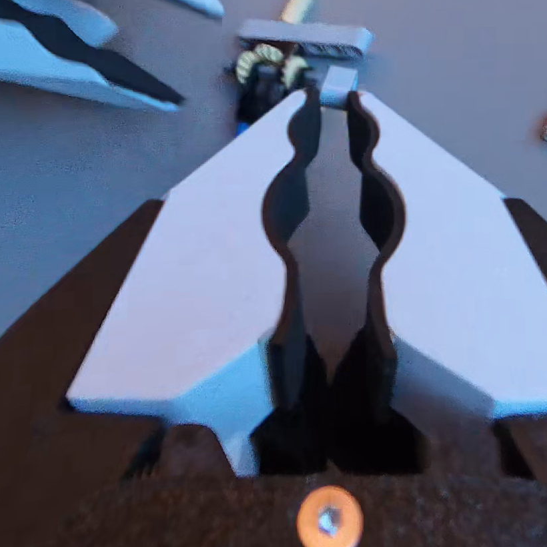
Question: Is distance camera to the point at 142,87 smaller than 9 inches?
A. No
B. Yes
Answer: B.

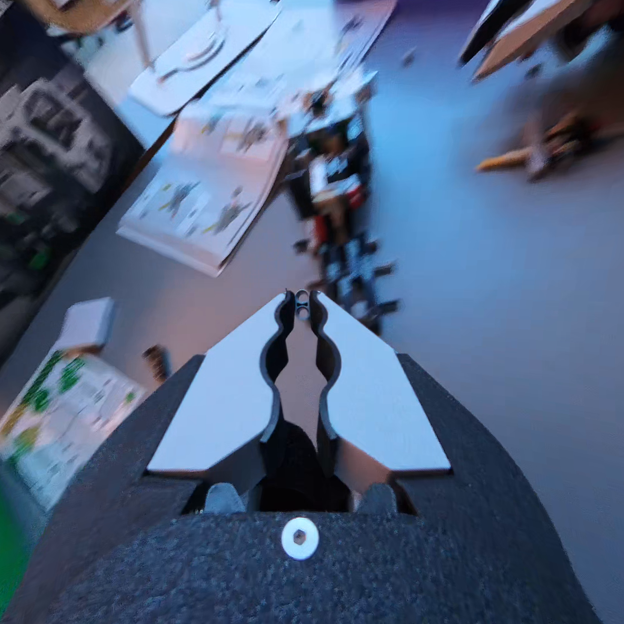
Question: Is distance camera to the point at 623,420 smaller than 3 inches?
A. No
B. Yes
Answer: A.

